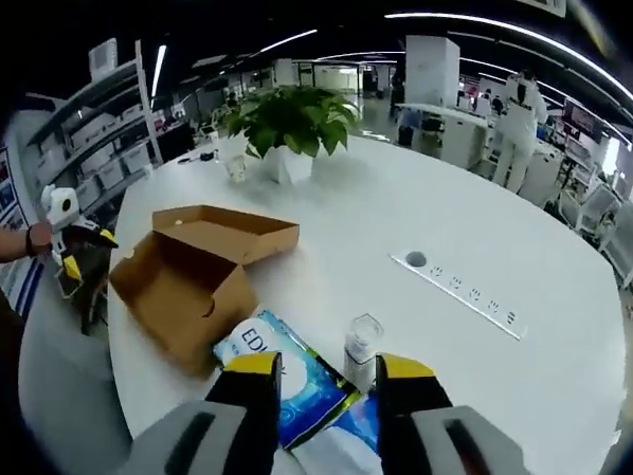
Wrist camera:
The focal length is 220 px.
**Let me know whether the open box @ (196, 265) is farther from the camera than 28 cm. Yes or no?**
yes

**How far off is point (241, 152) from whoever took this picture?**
102.7 cm

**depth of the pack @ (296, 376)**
18.7 cm

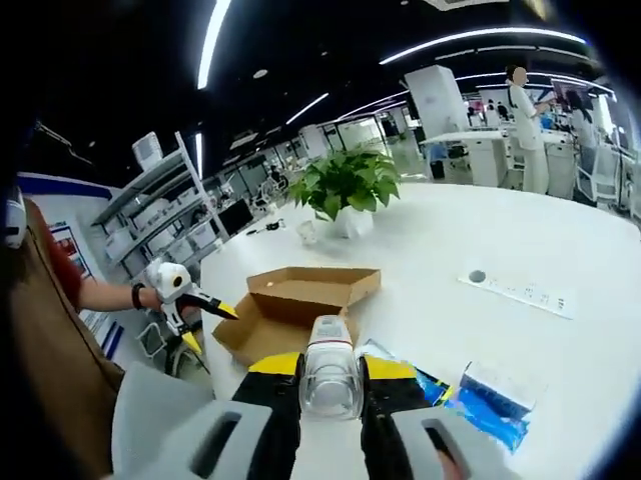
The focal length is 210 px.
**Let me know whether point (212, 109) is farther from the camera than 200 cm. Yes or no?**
yes

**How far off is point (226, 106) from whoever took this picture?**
275.0 cm

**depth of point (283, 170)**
567.6 cm

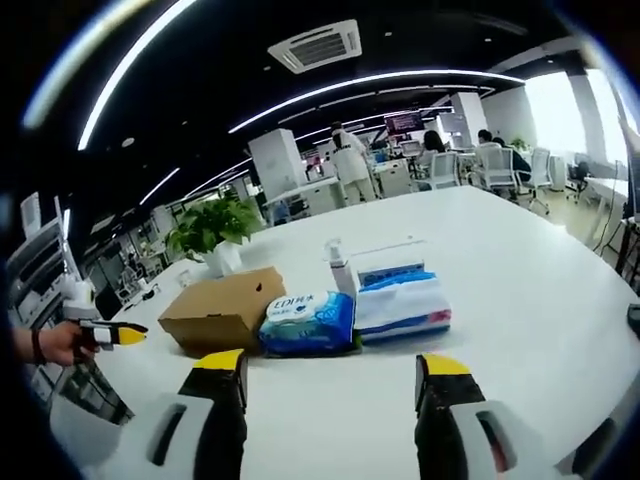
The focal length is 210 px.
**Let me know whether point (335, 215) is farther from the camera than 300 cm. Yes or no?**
no

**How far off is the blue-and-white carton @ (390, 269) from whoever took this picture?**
33.9 cm

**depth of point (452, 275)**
36.1 cm

